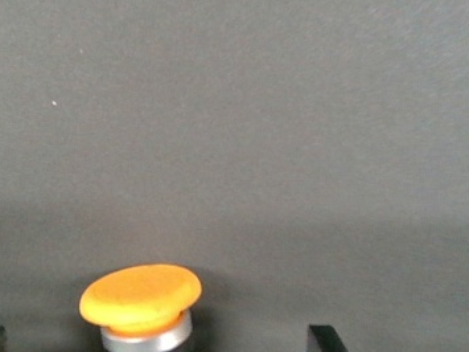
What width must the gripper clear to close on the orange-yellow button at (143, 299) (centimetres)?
3.8
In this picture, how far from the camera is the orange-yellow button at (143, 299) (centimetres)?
15.7
